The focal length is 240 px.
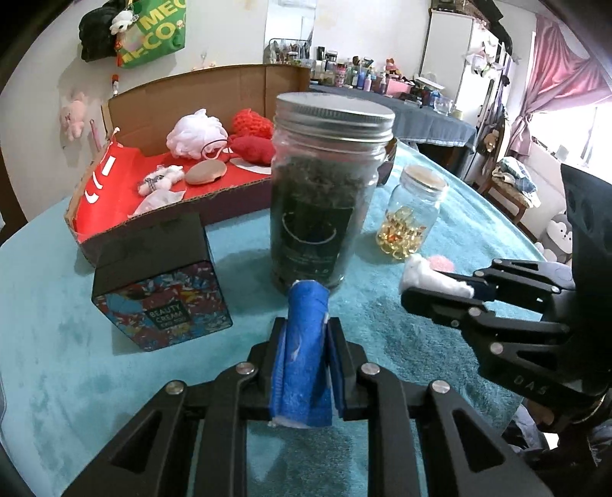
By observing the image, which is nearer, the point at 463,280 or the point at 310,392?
the point at 310,392

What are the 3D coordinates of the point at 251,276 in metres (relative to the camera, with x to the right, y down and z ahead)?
(-0.042, 0.009, 0.175)

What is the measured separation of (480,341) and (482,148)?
2.137m

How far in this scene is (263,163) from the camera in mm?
283

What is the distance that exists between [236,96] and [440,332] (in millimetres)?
446

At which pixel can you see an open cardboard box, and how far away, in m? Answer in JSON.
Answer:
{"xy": [237, 191], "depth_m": 0.186}

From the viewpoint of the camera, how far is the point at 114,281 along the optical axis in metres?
0.083

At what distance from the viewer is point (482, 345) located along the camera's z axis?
8.4cm

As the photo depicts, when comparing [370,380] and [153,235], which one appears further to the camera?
[153,235]

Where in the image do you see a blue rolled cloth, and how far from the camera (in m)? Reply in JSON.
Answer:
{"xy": [304, 359], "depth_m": 0.096}

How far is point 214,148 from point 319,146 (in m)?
0.272

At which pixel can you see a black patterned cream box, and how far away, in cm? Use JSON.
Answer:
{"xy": [161, 291], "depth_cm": 9.6}

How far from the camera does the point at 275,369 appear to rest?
0.082 meters

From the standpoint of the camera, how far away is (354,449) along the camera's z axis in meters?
0.100

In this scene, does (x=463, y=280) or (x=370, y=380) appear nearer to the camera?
(x=370, y=380)

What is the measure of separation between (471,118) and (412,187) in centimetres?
202.7

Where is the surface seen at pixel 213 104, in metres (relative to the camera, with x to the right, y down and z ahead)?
(-0.159, -0.277, 0.311)

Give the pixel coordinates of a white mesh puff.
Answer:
[195, 132]

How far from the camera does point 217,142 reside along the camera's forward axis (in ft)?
0.924

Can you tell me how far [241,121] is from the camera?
1.011 feet

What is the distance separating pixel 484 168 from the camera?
4.984ft
